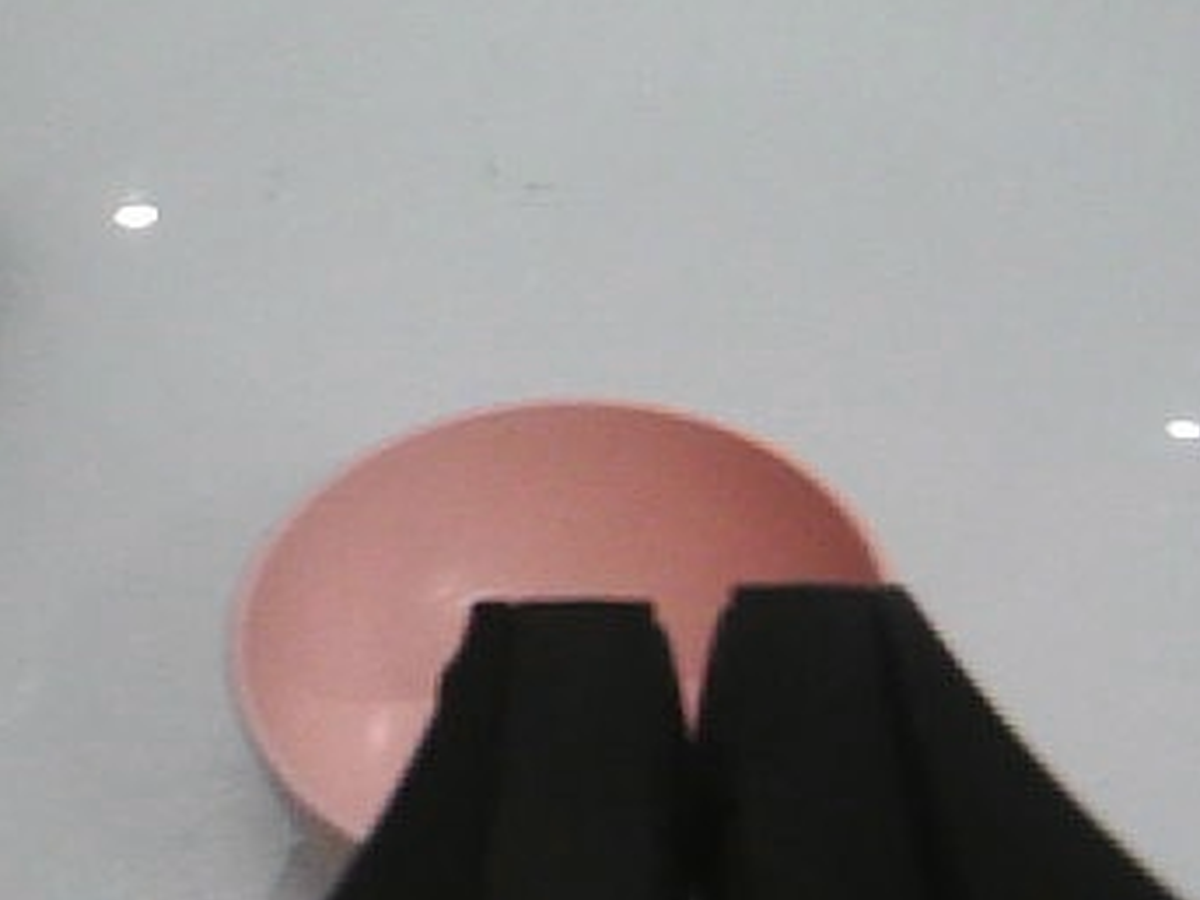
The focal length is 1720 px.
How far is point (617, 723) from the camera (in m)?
0.10
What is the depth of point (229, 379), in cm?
50.8
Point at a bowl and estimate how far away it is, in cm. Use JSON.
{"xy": [572, 495], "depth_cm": 41.4}
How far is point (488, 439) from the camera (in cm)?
40.5
